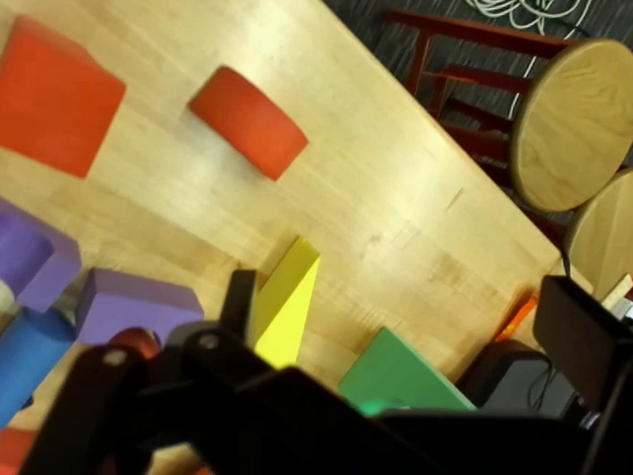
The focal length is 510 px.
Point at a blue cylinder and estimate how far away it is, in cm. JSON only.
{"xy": [12, 371], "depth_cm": 31.1}
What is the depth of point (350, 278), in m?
0.455
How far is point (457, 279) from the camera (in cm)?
52.3
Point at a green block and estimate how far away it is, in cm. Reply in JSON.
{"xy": [395, 374], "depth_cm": 46.5}
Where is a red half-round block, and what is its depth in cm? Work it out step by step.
Position in the image: (249, 123)
Edges: (206, 83), (293, 160)
Span in the image = √((293 - 206)² + (160 - 83)²) = 116 px
Physical span ≈ 7.4 cm
Depth = focal length · physical span / span in the image = 510 · 7.4 / 116 = 32.5 cm
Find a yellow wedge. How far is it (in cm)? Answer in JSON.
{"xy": [285, 308], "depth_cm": 37.2}
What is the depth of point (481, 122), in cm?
167.9
